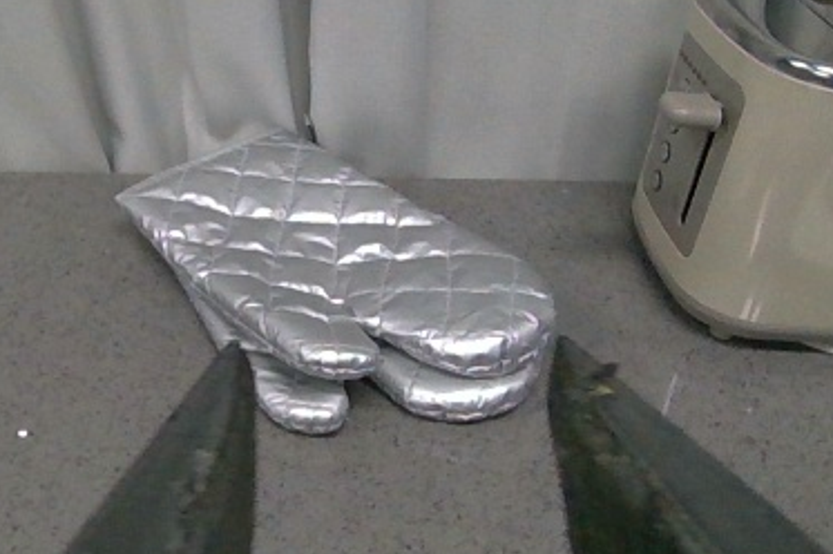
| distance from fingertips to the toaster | 44.5 cm |
